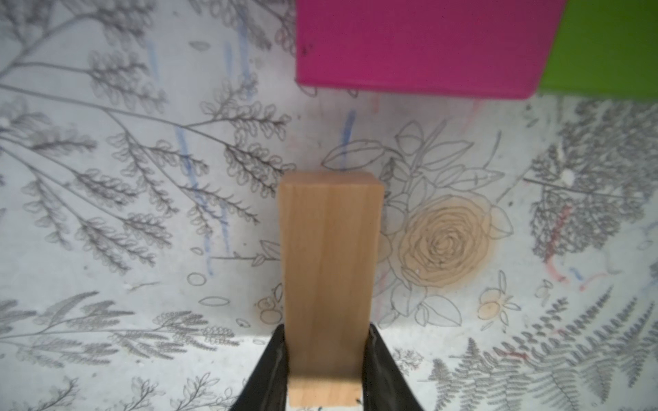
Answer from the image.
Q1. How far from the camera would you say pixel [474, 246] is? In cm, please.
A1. 9.2 centimetres

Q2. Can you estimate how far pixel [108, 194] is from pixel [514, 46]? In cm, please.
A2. 12.0 centimetres

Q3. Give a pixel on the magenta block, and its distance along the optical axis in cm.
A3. [420, 46], 5.4 centimetres

